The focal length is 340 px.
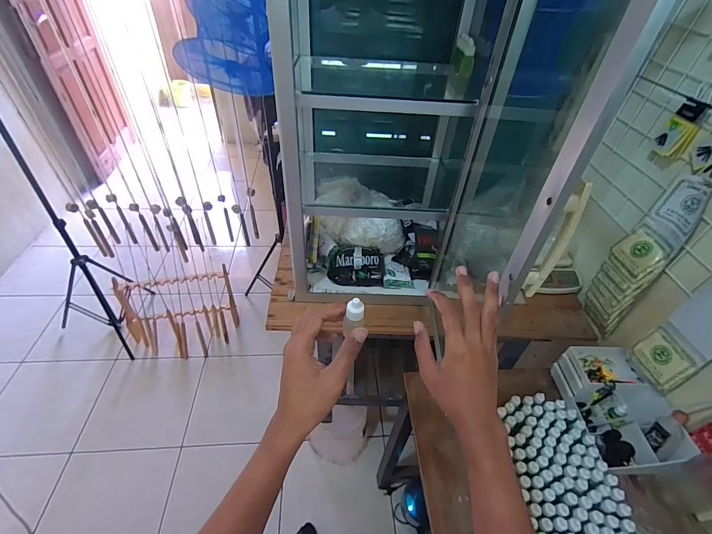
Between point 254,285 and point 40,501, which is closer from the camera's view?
point 40,501

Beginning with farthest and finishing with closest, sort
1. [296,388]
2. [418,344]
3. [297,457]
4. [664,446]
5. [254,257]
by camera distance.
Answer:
[254,257], [297,457], [664,446], [418,344], [296,388]

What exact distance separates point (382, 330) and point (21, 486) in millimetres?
1383

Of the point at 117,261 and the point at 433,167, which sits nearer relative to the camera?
the point at 433,167

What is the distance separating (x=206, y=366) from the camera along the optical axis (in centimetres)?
155.3

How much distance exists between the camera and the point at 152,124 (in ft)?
3.579

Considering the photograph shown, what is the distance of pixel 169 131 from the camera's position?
1124mm

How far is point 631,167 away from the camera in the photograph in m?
0.752

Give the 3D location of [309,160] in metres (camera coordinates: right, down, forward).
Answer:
(-0.115, -0.265, 0.852)

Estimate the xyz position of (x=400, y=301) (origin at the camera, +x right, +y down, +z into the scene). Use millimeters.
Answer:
(105, 82, 815)

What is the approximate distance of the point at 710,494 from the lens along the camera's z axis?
568 mm

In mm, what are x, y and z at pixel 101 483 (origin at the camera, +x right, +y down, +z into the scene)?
(-893, 763, 1206)

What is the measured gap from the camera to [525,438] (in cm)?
66.7

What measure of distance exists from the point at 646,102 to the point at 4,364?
90.79 inches

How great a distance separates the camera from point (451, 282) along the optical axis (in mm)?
814

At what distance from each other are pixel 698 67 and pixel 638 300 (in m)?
0.446

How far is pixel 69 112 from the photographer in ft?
3.339

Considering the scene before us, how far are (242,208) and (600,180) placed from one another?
1179 millimetres

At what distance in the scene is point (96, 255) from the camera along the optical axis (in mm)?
1361

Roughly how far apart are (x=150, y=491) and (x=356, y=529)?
29.10 inches

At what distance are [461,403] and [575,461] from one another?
466mm

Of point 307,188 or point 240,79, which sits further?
point 307,188

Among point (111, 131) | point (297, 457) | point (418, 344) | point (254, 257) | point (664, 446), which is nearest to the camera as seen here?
point (418, 344)
